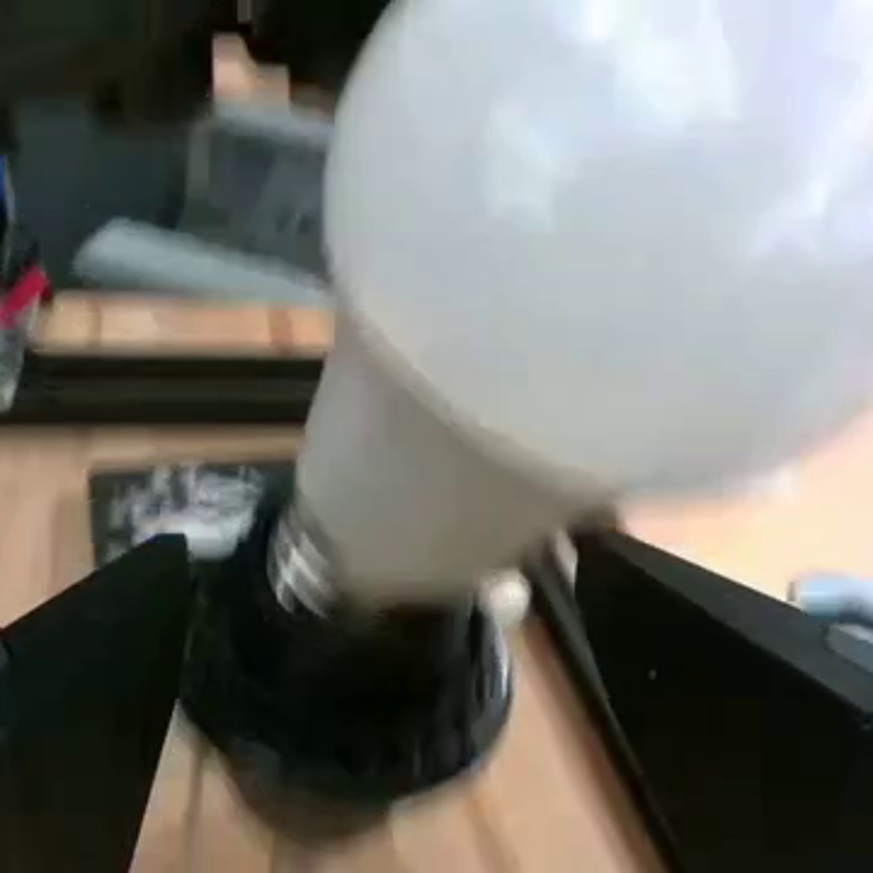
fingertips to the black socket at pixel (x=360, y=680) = 1.7 cm
